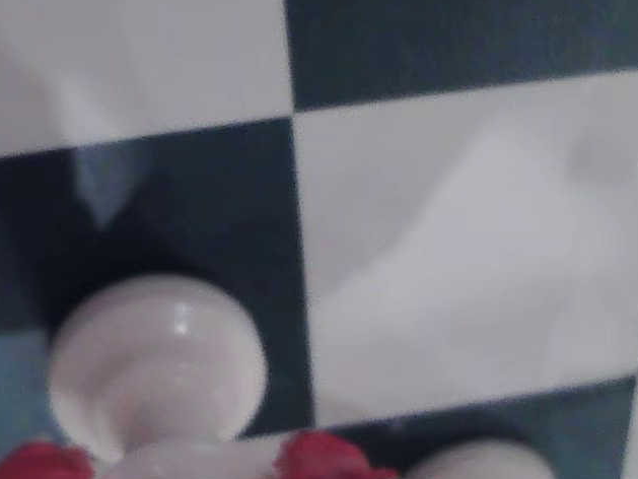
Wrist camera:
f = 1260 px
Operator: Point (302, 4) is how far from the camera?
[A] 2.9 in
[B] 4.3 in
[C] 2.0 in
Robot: B
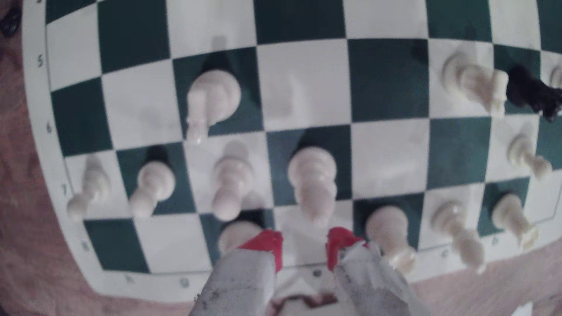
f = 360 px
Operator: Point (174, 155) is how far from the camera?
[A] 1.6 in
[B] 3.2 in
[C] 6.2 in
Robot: C
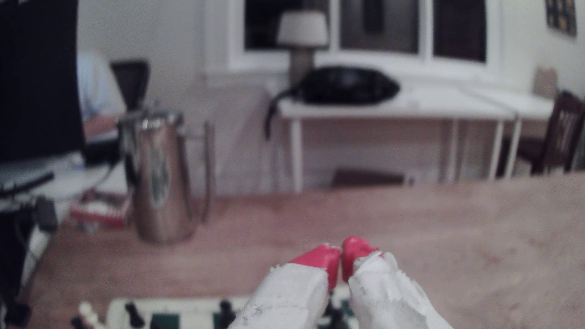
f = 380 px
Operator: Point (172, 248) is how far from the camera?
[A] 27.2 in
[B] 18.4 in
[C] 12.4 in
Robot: B
